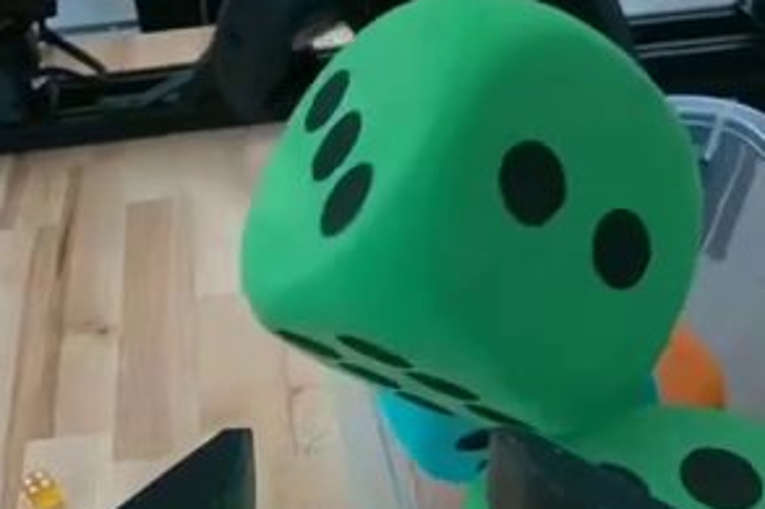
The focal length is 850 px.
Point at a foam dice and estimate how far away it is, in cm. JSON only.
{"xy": [468, 246], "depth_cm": 16.0}
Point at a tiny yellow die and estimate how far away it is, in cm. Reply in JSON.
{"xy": [45, 497], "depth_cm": 39.3}
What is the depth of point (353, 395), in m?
0.431
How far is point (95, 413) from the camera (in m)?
0.433
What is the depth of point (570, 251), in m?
0.170
